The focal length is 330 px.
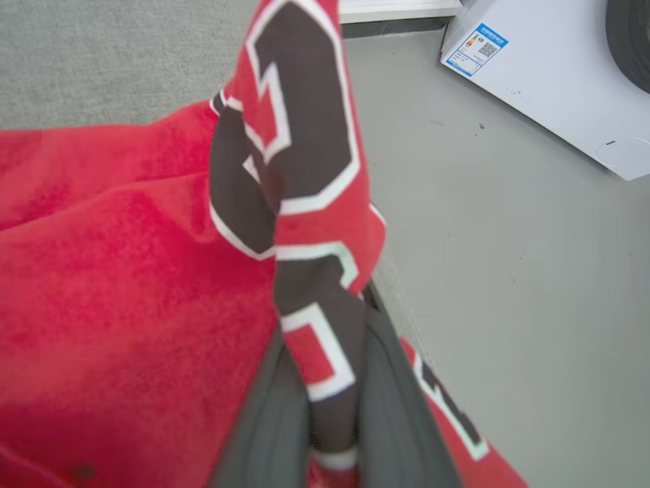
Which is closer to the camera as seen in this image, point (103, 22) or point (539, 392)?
point (103, 22)

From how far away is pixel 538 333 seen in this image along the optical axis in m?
0.56

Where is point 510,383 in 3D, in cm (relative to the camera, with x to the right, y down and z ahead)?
(29.4, 22.2, 52.0)

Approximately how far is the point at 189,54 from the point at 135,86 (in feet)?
0.12

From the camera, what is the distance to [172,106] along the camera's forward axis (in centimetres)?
16.3

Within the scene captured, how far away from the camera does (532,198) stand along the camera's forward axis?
628 millimetres

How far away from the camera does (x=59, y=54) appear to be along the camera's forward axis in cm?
14.8

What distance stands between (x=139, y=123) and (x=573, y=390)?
70.3 cm

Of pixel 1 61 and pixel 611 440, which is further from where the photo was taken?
pixel 611 440

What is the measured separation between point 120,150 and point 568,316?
2.303 ft

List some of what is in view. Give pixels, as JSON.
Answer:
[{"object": "shirt", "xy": [65, 257]}]

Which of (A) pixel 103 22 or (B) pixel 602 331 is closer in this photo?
(A) pixel 103 22

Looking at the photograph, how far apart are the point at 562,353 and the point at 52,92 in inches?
28.16

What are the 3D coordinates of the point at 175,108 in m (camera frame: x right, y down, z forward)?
(-0.074, -0.067, 0.163)

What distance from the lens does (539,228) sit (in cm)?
61.5

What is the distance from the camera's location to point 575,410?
1.744 ft

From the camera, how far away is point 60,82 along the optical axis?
0.14 metres

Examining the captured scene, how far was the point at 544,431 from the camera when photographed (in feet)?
1.69
